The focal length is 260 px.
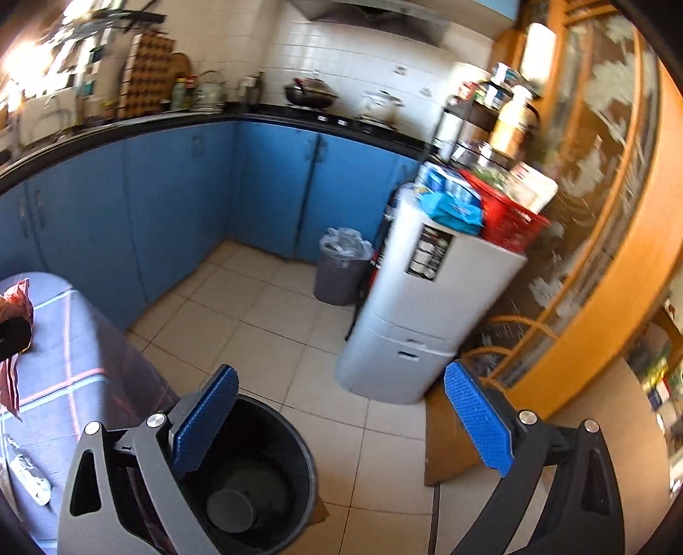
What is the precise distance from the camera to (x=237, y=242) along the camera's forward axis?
4.938ft

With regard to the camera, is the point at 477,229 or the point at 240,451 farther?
the point at 477,229

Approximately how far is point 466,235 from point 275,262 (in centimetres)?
113.4

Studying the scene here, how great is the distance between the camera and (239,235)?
4.742 ft

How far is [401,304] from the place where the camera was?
67.8cm

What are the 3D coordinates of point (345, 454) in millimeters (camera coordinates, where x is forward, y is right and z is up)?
(734, 16, -529)

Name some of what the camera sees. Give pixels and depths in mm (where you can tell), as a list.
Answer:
- cup (233,510)
- black trash bin (273,483): 385 mm

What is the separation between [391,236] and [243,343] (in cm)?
70.3

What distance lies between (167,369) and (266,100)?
1699mm

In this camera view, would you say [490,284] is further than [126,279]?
No

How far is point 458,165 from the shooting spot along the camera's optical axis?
693 millimetres

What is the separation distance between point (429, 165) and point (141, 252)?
3.334ft

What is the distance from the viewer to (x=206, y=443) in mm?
71

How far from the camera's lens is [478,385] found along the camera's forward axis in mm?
85

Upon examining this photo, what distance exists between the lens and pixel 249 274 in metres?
1.32

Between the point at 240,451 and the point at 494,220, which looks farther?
the point at 494,220

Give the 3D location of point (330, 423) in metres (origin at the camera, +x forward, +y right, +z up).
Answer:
(0.814, -0.036, -0.453)

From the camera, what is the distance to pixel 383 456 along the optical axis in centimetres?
75.0
